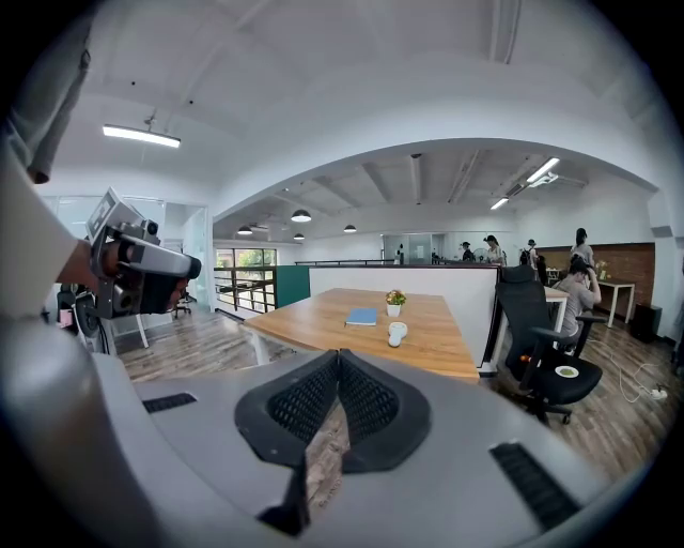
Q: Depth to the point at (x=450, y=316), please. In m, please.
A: 0.78 metres
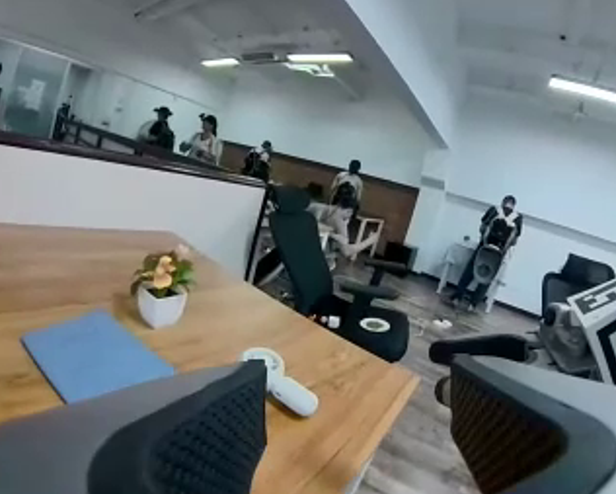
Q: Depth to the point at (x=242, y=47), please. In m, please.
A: 5.21 metres
